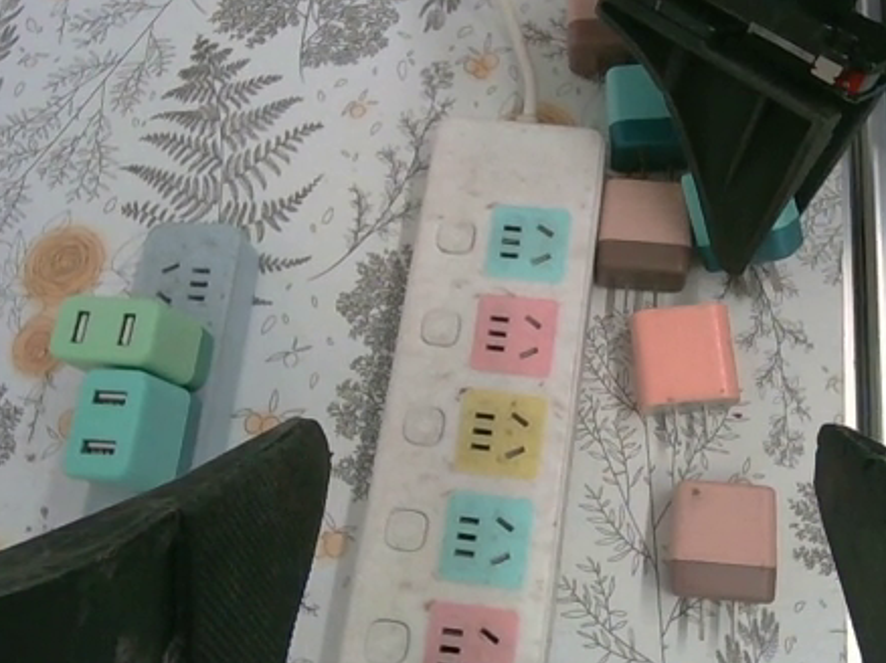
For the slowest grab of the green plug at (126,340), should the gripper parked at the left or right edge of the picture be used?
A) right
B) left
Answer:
A
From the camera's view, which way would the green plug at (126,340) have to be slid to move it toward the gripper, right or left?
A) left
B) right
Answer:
B
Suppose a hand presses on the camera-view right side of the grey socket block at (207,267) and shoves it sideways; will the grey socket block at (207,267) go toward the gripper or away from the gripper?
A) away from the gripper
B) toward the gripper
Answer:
A
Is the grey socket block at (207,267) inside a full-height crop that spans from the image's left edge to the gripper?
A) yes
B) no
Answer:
A
